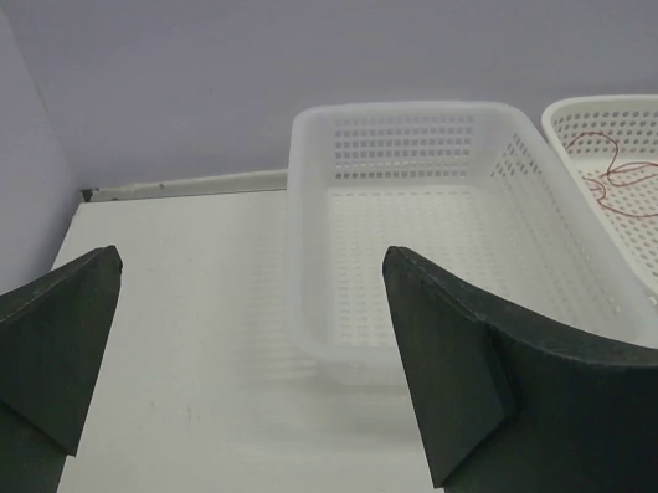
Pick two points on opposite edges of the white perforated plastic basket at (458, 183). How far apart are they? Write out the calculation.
Real size ≈ 26.3 cm
Edges: (287, 251), (600, 226)
Size in the image = √((600 − 287)² + (251 − 226)²) = 314 px
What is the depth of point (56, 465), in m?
0.107
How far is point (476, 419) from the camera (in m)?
0.087
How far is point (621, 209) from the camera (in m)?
0.555
